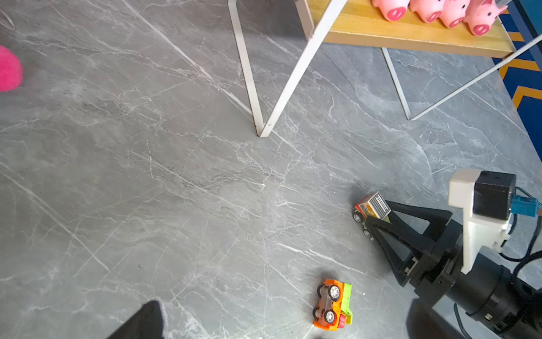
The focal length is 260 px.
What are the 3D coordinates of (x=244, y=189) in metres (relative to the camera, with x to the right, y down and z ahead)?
(-0.031, 0.022, 0.302)

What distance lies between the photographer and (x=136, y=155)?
10.90 inches

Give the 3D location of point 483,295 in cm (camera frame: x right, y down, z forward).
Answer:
(21.1, 11.7, 23.8)

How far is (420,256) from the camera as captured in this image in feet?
0.866

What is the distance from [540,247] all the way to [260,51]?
2.001ft

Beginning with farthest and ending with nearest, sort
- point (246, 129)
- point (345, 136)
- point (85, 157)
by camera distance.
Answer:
point (345, 136), point (246, 129), point (85, 157)

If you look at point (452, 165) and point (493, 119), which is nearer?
point (452, 165)

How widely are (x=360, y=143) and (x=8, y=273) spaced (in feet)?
1.316

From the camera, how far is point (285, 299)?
279mm

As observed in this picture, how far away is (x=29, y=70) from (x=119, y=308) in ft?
0.773

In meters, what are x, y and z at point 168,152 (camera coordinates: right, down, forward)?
(-0.111, -0.017, 0.288)

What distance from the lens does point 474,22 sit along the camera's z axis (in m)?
0.257

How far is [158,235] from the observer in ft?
0.856

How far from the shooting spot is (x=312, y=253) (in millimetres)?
304

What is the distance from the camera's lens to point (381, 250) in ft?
1.105

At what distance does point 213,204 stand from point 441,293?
252 millimetres

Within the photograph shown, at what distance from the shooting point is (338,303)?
269 millimetres

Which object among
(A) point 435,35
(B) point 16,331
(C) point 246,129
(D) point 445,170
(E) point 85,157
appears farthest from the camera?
(D) point 445,170

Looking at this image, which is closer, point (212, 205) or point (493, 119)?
point (212, 205)

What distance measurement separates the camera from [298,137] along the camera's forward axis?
0.350m

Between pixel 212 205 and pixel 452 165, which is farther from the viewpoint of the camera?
pixel 452 165

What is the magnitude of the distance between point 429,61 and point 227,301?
22.18 inches
